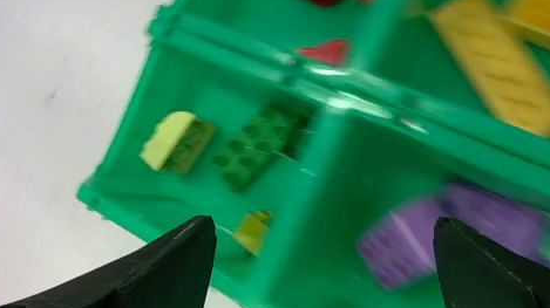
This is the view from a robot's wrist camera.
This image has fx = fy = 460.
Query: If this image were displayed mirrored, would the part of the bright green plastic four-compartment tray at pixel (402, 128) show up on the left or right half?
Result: left
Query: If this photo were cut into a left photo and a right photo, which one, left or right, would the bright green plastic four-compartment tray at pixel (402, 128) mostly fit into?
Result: right
